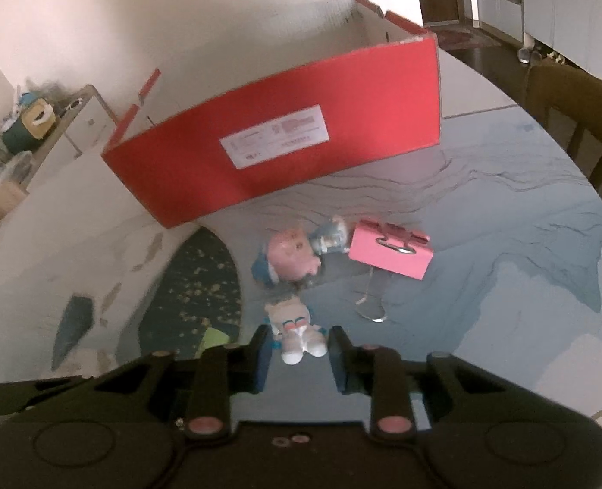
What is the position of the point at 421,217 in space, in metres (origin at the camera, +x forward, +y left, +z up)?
(0.229, -0.091, 0.021)

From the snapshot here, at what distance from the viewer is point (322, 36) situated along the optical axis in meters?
0.35

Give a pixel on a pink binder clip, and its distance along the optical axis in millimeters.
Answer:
[390, 252], 191 millimeters

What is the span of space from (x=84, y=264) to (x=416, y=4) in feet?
4.31

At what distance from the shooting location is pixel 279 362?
196 mm

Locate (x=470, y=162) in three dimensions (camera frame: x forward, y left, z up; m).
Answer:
(0.246, -0.147, 0.073)

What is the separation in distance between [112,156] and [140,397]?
0.753 ft

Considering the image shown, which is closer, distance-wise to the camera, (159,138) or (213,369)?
(213,369)

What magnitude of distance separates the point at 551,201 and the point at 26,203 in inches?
38.76

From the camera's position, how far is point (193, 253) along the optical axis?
0.28 m

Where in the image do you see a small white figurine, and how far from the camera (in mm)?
(295,330), 142 mm

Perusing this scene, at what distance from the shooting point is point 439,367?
7.9 cm

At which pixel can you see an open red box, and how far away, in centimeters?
[287,145], 25.1 centimeters

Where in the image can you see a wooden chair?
(588, 110)

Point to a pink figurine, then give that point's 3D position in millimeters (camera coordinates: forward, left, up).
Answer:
[293, 257], at (197, 5, -8)

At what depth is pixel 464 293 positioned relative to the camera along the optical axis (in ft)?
0.61

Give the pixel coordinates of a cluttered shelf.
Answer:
(28, 127)

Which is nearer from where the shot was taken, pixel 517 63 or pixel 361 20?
pixel 361 20

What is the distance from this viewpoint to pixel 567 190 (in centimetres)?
19.9

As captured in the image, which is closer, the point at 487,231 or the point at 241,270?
the point at 487,231

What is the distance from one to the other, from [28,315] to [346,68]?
1.596 ft

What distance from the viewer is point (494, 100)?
0.944 ft

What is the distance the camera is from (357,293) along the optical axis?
209 mm
